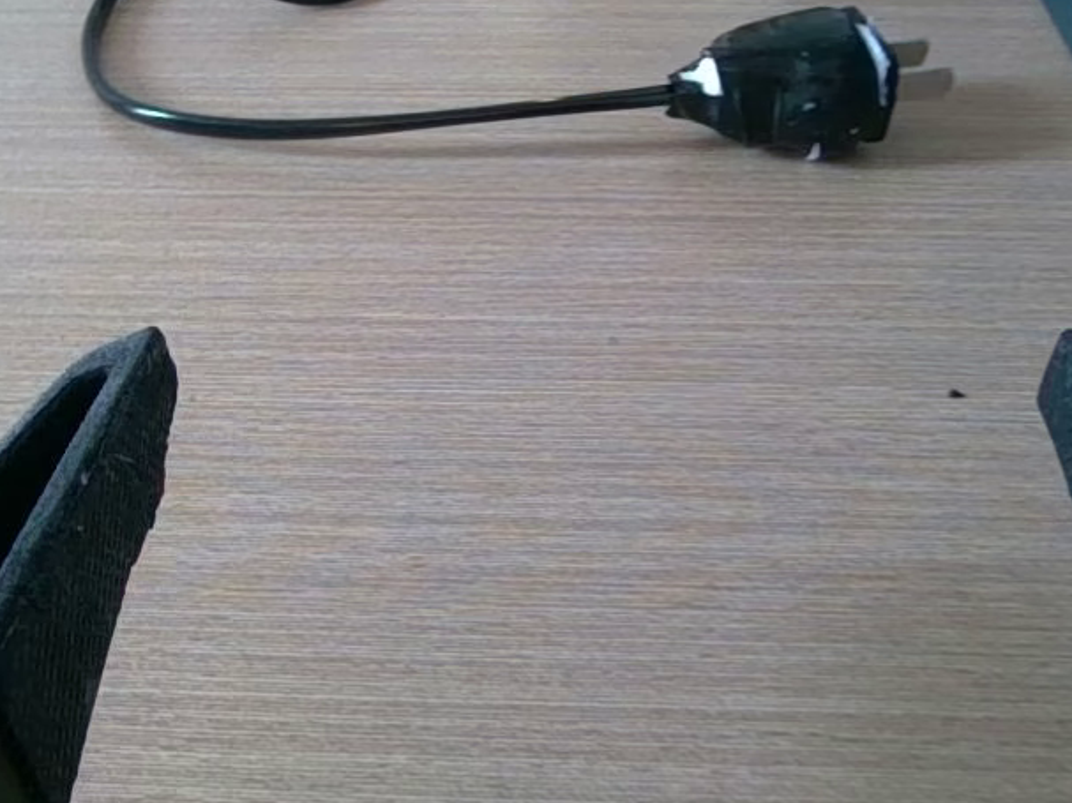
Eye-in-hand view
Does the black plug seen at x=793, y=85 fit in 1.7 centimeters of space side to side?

No

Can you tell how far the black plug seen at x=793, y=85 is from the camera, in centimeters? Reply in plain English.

From where the picture was taken, the black plug seen at x=793, y=85 is about 22.5 centimeters away.

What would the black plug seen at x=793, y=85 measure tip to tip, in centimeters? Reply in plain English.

The maximum extent of the black plug seen at x=793, y=85 is roughly 5.9 centimeters.

